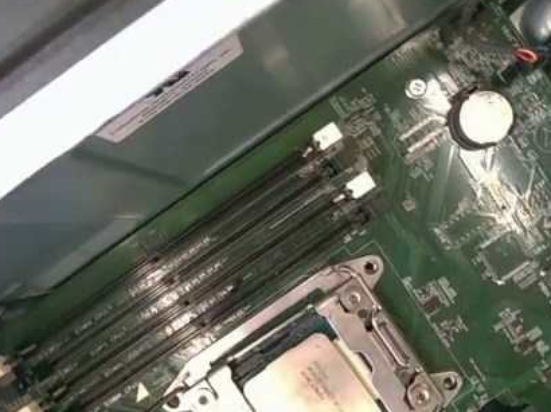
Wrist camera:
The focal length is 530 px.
How far apart are point (379, 78) and point (536, 291) in real space, point to point? A rough figure will do. Answer in a sentence. Answer: In the real scene, point (379, 78) and point (536, 291) are separated by 10 cm, point to point.
What's the depth of point (217, 181) in this frame? A rough figure will do. Answer in a sentence. Answer: The camera is separated from point (217, 181) by 21 cm.
Distance of point (145, 144) relative to point (217, 181)? A rough figure will do. Answer in a sentence. Answer: The real-world distance between point (217, 181) and point (145, 144) is approximately 9 cm.
How long would a straight line from point (208, 287) to point (437, 282) be? A rough figure will do. Answer in a sentence. Answer: As the crow flies, point (208, 287) to point (437, 282) is 9 cm.
